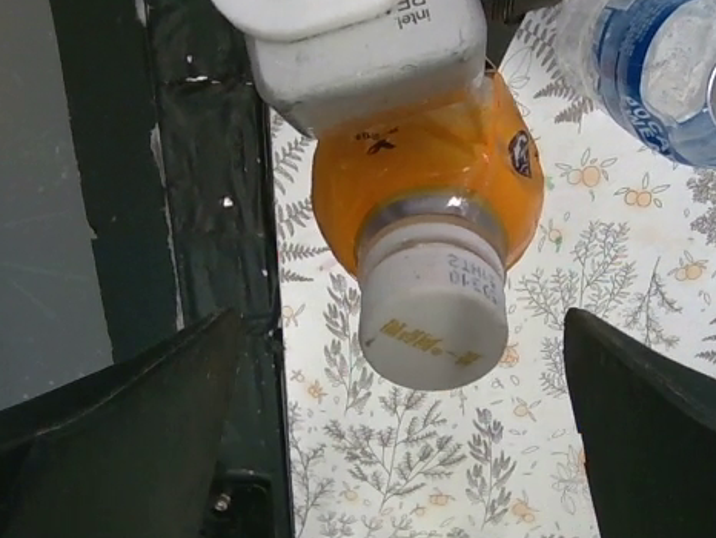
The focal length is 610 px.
Operator: Is the whitish cap at (432, 298) more than 10 inches from where the picture was taken?
A. No B. Yes
Robot: A
Operator: Say the depth of the orange bottle at (429, 185).
A. 9.3 inches B. 5.2 inches
Robot: B
Operator: Estimate the camera's range to the surface at (111, 515).
A. 3.5 inches B. 7.9 inches C. 5.3 inches
Robot: A
Operator: What distance is the surface at (85, 421) from the camera at?
A. 13.7 inches B. 3.3 inches C. 28.0 inches D. 6.7 inches
Robot: B
Operator: Looking at this photo, is the surface at (369, 79) farther from the camera than the surface at (403, 514)?
A. Yes B. No
Robot: B
